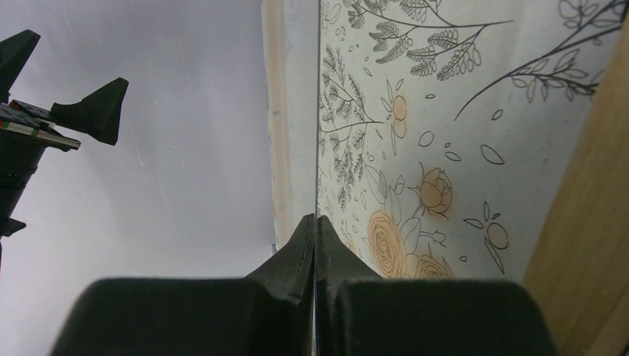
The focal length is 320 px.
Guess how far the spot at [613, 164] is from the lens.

2.0 inches.

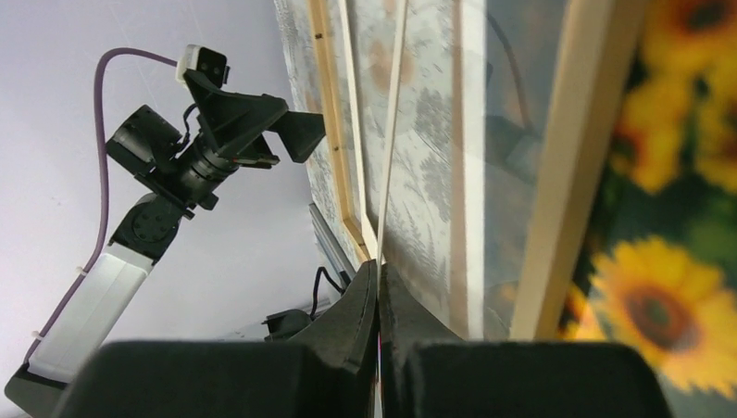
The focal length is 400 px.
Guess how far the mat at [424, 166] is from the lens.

11.3 inches.

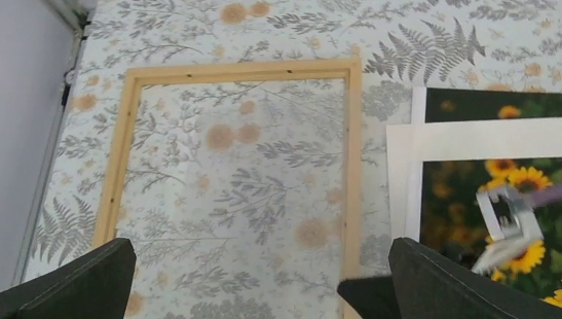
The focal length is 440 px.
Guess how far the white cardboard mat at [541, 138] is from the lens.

20.8 inches.

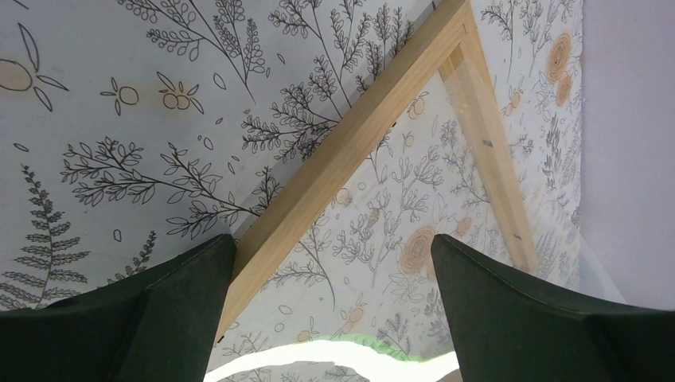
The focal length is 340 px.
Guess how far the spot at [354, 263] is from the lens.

8.3 inches.

